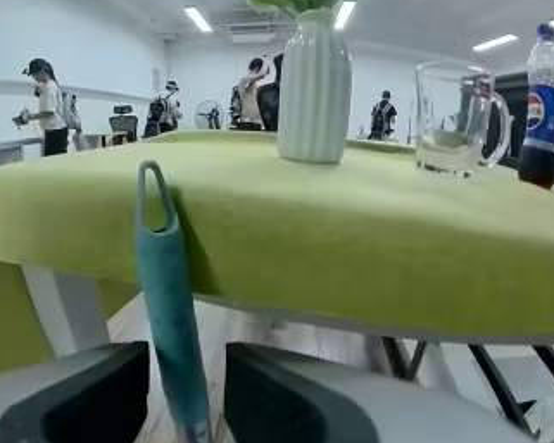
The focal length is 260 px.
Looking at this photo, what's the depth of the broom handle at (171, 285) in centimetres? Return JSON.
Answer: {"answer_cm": 10}
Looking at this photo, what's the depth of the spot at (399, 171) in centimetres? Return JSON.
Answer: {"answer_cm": 21}
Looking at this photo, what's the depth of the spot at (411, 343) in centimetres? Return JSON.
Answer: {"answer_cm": 96}
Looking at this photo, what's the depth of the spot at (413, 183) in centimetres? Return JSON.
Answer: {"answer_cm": 17}
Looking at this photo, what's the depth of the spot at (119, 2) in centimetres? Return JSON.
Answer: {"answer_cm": 309}
